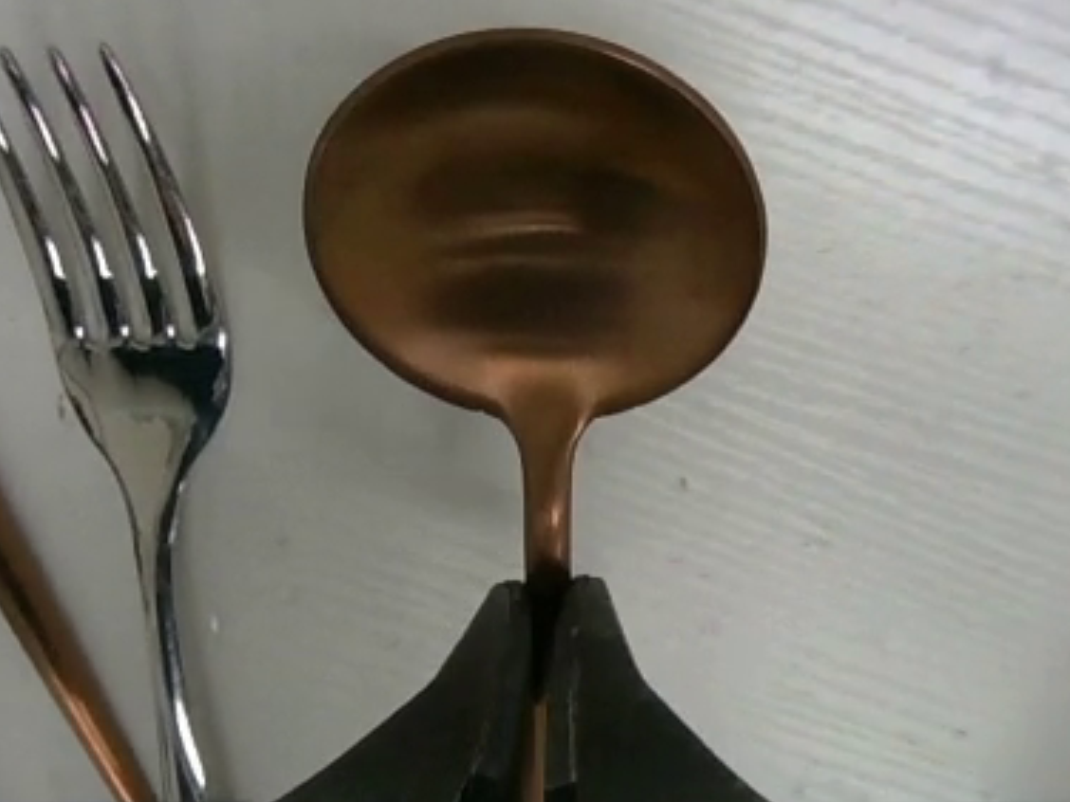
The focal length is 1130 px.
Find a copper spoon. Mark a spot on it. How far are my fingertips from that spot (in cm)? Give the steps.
Where the fingertips would meet: pixel (555, 606), depth ≈ 14.9 cm
Copper spoon: pixel (536, 217), depth ≈ 13.7 cm
Ahead = object depth - fingertip depth = 13.7 - 14.9 = -1.2 cm
Right of the fingertips ≈ -0.2 cm
Down from the fingertips ≈ -4.9 cm
Total distance = √(ahead² + right² + down²) = √((-1.2)² + (-0.2)² + (-4.9)²) = 5.0 cm
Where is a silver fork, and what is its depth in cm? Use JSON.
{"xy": [123, 288], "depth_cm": 16.8}
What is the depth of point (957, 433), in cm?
17.4
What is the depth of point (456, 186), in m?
0.136
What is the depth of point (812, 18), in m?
0.156
